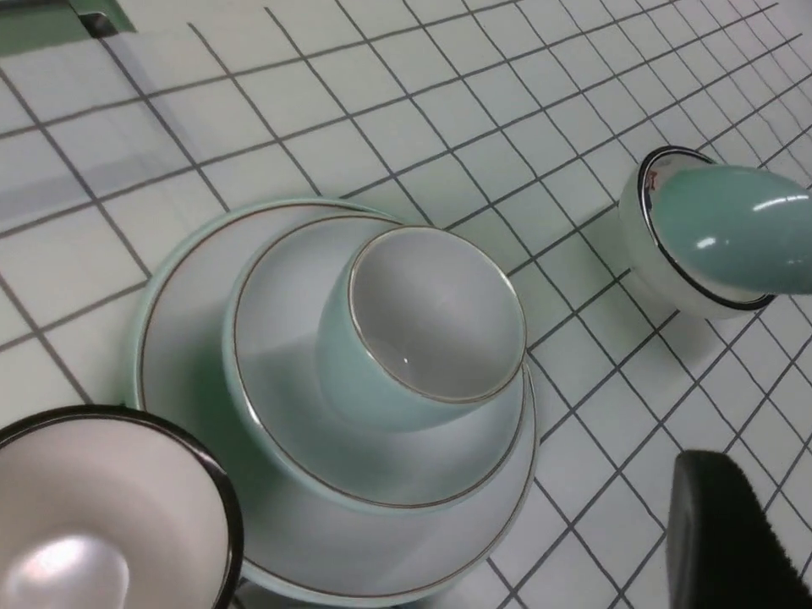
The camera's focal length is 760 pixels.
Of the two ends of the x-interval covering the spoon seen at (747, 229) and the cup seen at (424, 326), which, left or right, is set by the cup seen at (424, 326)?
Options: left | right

left

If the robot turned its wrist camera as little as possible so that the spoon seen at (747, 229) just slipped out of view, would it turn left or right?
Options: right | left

left

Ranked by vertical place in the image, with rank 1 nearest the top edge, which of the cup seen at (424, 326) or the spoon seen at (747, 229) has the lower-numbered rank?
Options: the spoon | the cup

the spoon

